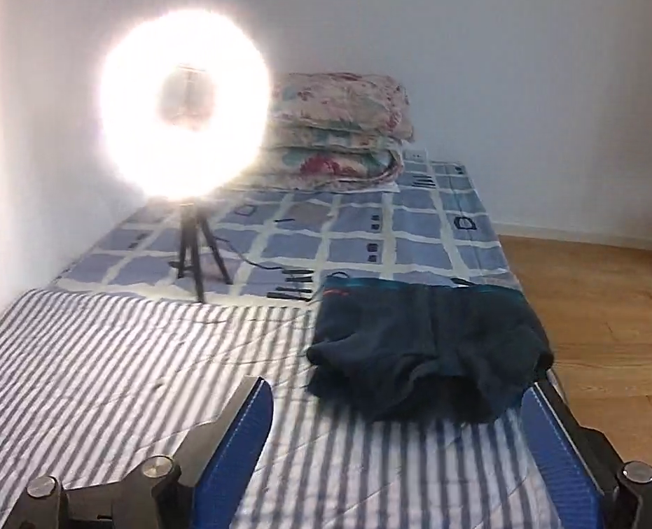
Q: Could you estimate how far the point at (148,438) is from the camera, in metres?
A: 0.484 m.
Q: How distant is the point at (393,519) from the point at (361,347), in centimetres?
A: 21.3 cm.
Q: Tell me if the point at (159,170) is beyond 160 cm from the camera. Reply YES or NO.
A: NO.
